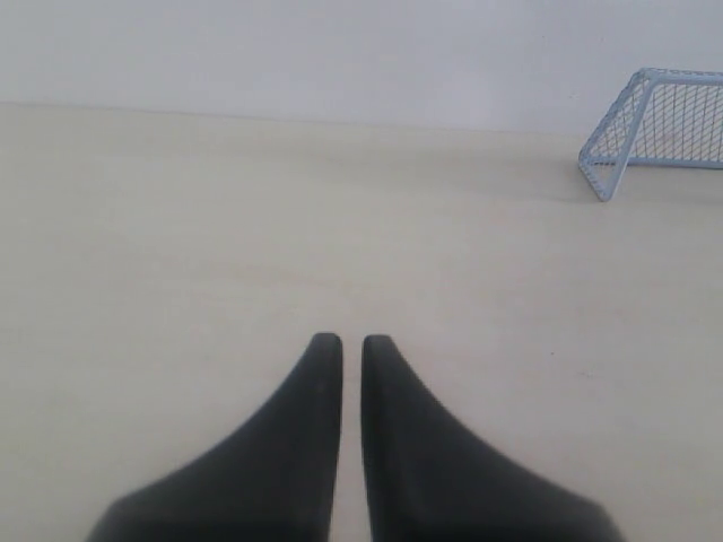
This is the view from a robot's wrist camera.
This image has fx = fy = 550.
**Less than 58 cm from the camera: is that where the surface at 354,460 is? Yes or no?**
Yes.

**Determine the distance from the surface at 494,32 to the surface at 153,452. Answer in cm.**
53.0 cm.

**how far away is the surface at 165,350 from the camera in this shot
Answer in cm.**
36.6 cm.

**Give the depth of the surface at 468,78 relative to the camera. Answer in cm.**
64.4 cm.

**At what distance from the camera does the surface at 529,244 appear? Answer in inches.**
18.6 in.

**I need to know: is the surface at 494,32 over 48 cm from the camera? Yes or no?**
Yes.

